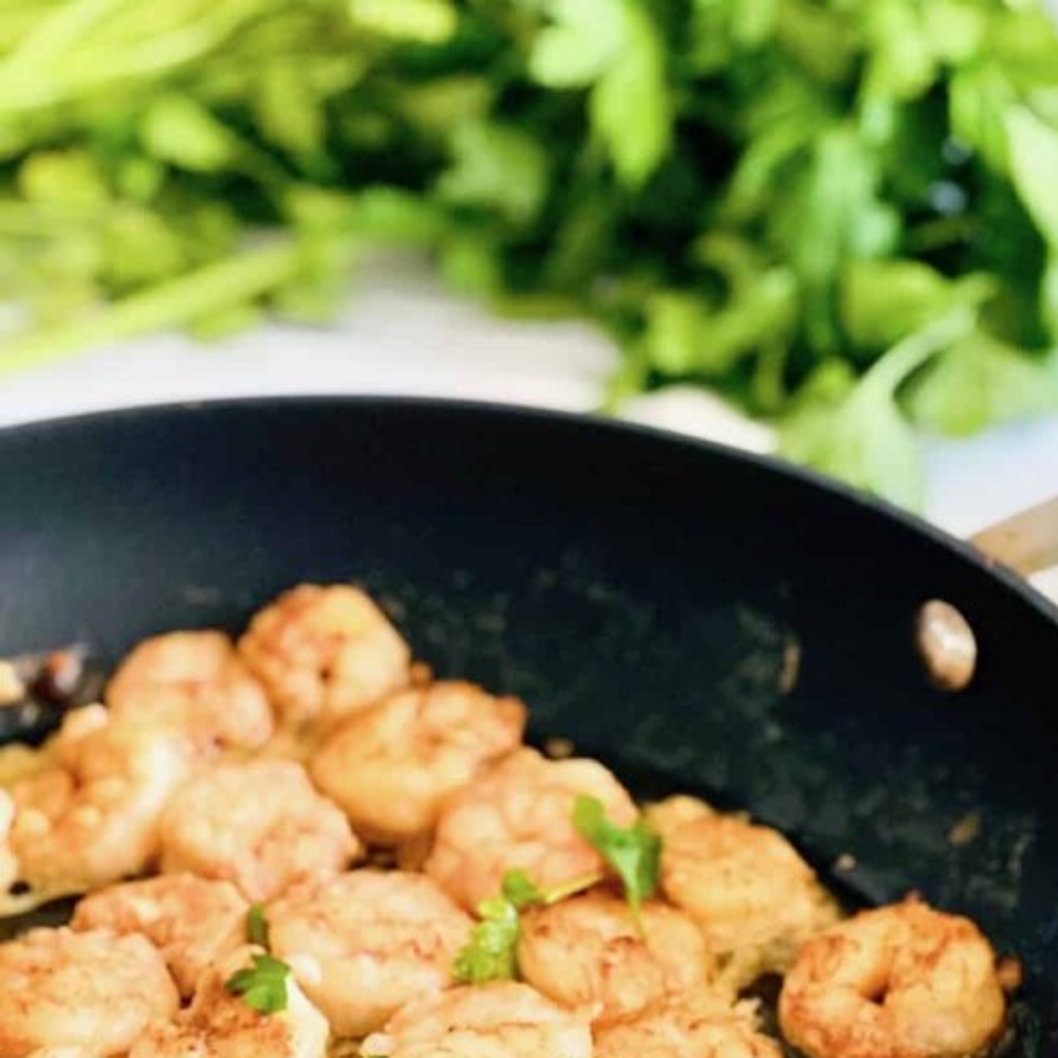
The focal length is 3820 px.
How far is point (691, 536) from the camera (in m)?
0.695
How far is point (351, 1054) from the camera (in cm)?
62.6
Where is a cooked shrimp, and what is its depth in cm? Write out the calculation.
Location: (893, 992)
Edge pixels: (779, 1013), (996, 975)
Size in the image = √((996 - 779)² + (1013 - 975)²) = 220 px
Real size ≈ 3.6 cm
Depth = focal length × real size / size in the image = 3820 × 3.6 / 220 = 62.5 cm
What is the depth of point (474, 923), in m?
0.641
